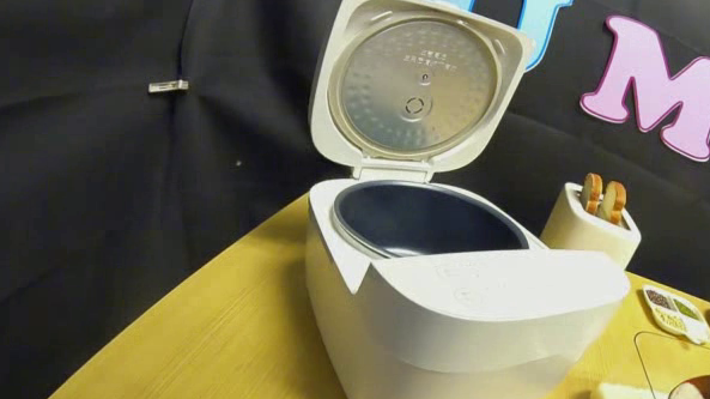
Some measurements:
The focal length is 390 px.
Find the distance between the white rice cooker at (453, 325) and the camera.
19.3 cm
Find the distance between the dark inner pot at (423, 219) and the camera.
48.4 cm
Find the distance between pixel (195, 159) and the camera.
87.7 cm
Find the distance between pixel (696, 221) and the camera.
64.7 cm
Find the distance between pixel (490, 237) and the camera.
42.8 cm
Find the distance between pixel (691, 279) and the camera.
67.4 cm
